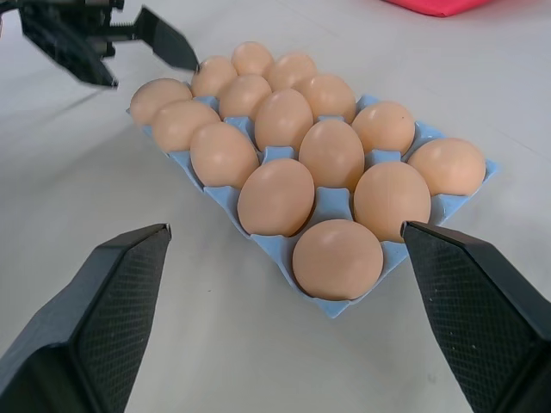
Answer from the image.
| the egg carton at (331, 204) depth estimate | 177 millimeters |
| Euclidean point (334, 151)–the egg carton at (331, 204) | 30 millimeters |
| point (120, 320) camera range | 67 millimeters |
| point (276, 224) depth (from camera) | 166 millimeters |
